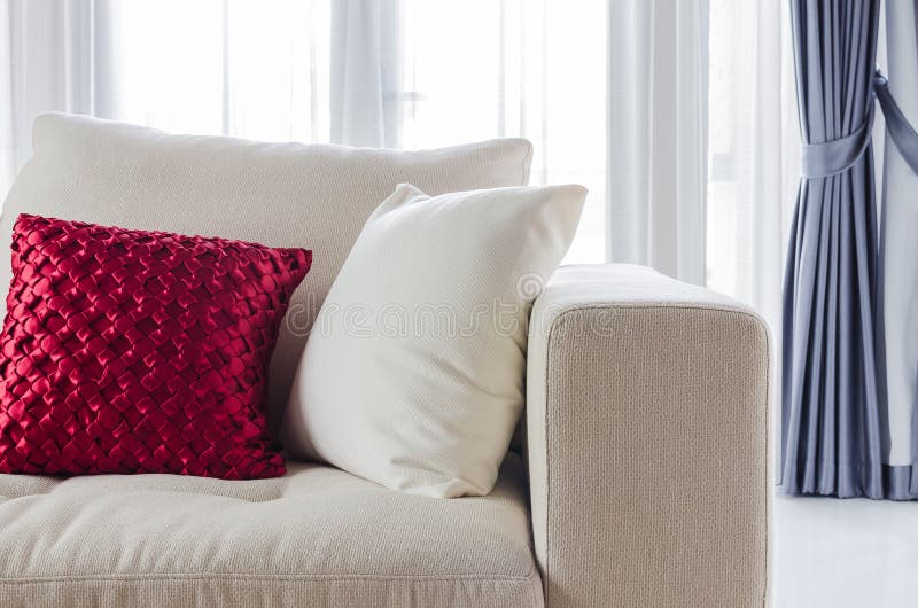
Could you estimate how far the curtain tieback near column 837, row 150 is from the camera? Reply in plain English. Maybe 8.9 feet.
The white pillow near column 429, row 338 is how far from the camera? Reply in plain English. Somewhere near 5.7 feet.
Tell me the distance from the viewpoint to the spot at pixel column 747, row 264. Reply in plain English. The camera is 9.4 feet from the spot at pixel column 747, row 264.
distance from the spot at pixel column 62, row 451 to the curtain tieback near column 837, row 150? Reply in plain English. Somewhere around 5.6 feet.
Which of the two, the spot at pixel column 62, row 451 or the spot at pixel column 904, row 25, is further from the camera? Reply in plain English. The spot at pixel column 904, row 25.
